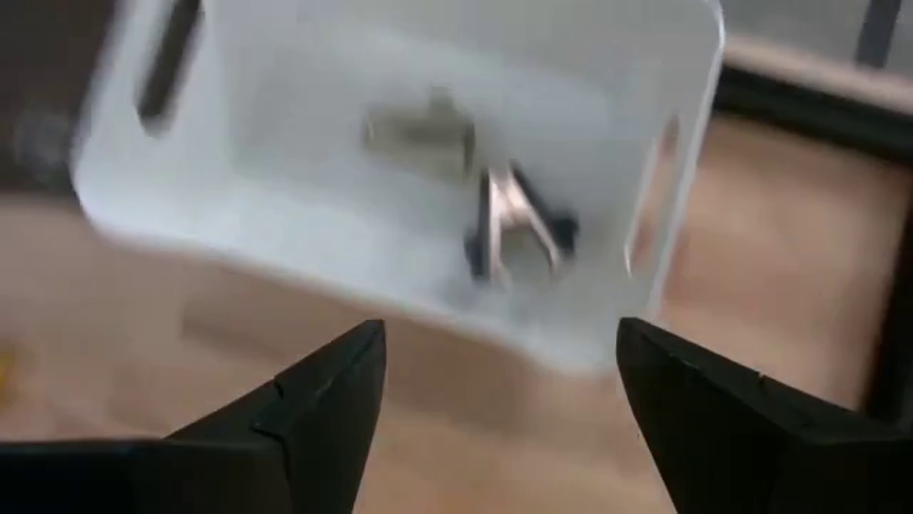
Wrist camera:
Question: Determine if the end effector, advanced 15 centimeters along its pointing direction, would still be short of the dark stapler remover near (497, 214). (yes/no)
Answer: No

